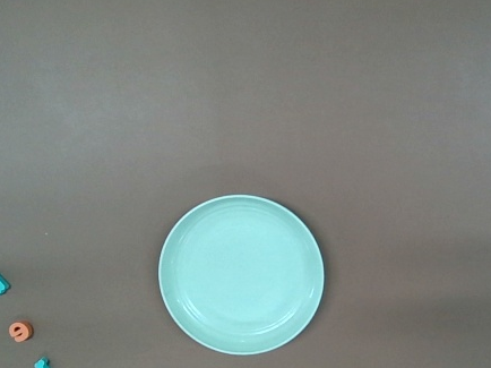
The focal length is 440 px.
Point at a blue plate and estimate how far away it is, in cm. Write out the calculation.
Location: (240, 263)
Endpoints: (158, 274), (322, 274)
Size in the image = 322 − 158 = 164 px
Actual size ≈ 19.8 cm
Distance = focal length × actual size ÷ size in the image = 440 × 19.8 ÷ 164 = 53.1 cm
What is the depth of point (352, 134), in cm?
51.2
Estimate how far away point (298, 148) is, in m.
0.518
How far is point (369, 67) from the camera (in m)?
0.498
